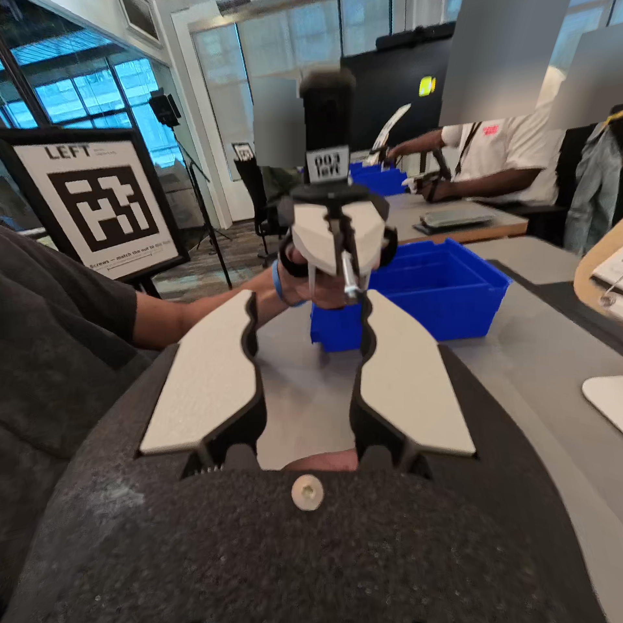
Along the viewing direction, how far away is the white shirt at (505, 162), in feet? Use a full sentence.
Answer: From the lens, the white shirt at (505, 162) is about 3.3 feet away.
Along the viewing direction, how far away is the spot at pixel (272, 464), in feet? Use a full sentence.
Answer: From the lens, the spot at pixel (272, 464) is about 1.0 feet away.
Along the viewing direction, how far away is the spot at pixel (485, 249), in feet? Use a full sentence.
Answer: From the lens, the spot at pixel (485, 249) is about 2.3 feet away.
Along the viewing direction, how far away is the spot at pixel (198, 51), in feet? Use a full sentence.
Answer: From the lens, the spot at pixel (198, 51) is about 13.2 feet away.
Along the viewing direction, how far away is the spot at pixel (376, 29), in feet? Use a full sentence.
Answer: From the lens, the spot at pixel (376, 29) is about 12.6 feet away.
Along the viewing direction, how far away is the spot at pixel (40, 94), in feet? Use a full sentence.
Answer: From the lens, the spot at pixel (40, 94) is about 12.4 feet away.
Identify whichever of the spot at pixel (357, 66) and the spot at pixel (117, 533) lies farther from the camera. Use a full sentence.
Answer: Of the pair the spot at pixel (357, 66) and the spot at pixel (117, 533), the one farther out is the spot at pixel (357, 66).
